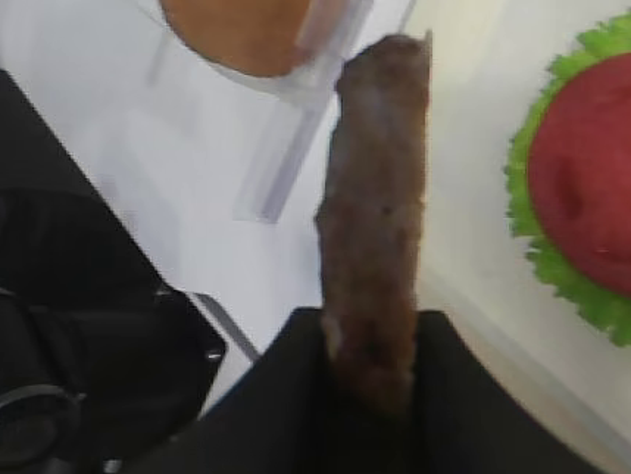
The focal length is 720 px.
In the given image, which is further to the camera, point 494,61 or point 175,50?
point 175,50

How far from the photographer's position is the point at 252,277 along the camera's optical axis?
17.06 inches

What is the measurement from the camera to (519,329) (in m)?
0.294

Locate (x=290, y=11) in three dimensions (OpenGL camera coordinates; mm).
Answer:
(-13, 113, -357)

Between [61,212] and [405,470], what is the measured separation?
0.755 m

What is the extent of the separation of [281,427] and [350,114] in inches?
1.73

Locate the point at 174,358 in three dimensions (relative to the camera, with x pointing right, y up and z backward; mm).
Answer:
(-89, -77, -474)

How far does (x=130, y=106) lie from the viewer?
1.807 ft

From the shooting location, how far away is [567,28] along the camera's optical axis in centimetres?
28.0

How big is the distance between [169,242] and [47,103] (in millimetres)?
240

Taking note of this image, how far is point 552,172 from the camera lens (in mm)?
251

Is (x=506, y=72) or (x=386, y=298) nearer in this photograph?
(x=386, y=298)

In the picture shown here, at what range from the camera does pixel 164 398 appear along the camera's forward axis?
46.8 cm

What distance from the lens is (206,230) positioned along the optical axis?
47.2 cm

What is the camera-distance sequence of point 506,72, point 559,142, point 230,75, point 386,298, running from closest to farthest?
point 386,298, point 559,142, point 506,72, point 230,75

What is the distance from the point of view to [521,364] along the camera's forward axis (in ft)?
0.963

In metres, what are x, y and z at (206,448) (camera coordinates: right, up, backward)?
(-0.011, -0.022, -0.077)

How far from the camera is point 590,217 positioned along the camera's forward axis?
0.242m

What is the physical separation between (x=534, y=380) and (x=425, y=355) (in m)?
0.207

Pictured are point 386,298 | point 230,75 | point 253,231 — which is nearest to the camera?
point 386,298

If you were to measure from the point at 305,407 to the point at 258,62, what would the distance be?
29.7 cm

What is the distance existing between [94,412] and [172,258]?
0.110 metres

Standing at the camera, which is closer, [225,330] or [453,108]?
[453,108]
